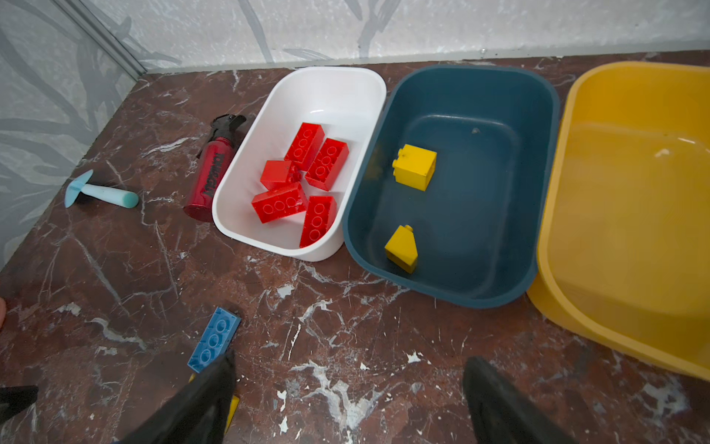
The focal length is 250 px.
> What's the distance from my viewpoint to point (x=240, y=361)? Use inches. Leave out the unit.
11.0
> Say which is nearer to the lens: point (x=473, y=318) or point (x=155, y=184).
point (x=473, y=318)
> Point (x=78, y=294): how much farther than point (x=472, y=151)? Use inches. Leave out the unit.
2.6
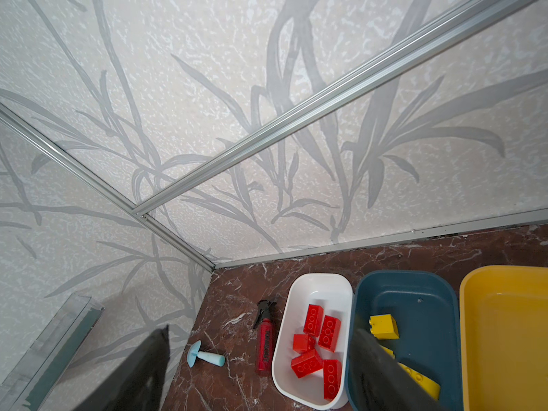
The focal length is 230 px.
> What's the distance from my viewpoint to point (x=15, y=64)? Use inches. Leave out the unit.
19.6
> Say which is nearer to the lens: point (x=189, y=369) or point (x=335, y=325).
point (x=335, y=325)
